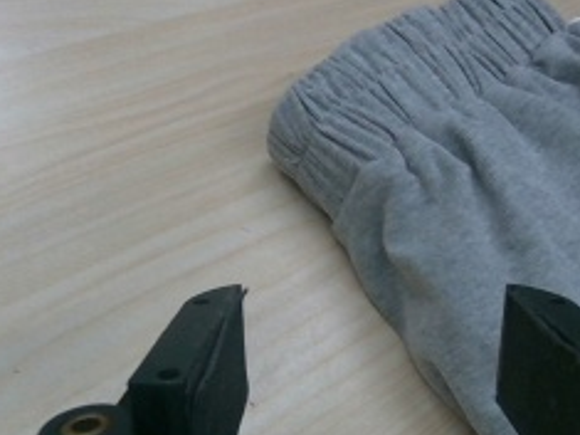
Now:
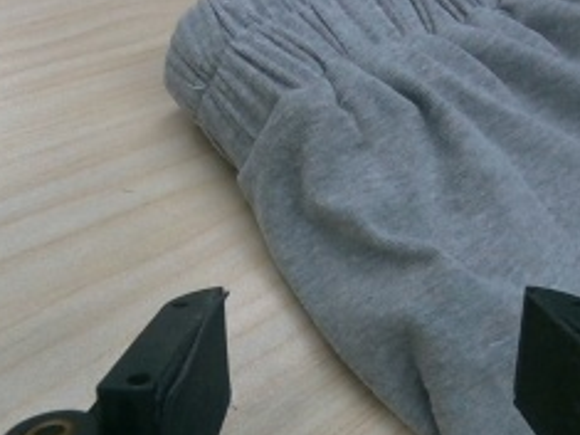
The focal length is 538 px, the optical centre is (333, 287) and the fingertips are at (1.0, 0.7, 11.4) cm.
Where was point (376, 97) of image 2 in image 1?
[437, 160]
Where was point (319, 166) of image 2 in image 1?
[393, 222]
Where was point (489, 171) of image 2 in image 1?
[532, 212]
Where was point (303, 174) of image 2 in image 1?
[383, 228]
